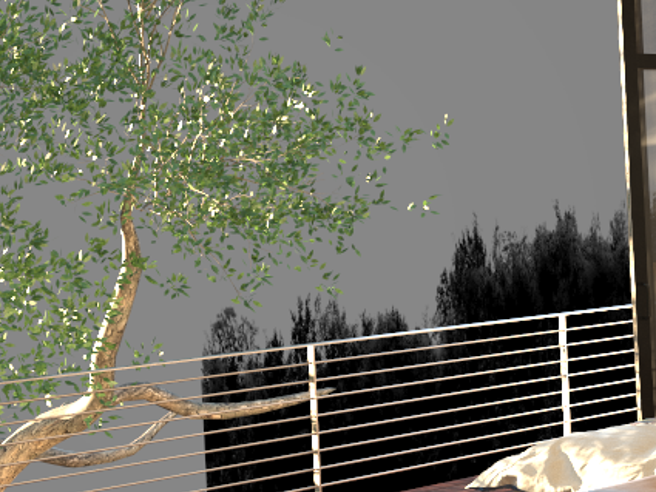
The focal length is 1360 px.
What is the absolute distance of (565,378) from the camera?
7.40 metres

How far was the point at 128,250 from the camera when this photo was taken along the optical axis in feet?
36.4

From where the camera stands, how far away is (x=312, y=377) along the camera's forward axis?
645cm

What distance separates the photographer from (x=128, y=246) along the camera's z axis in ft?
36.3
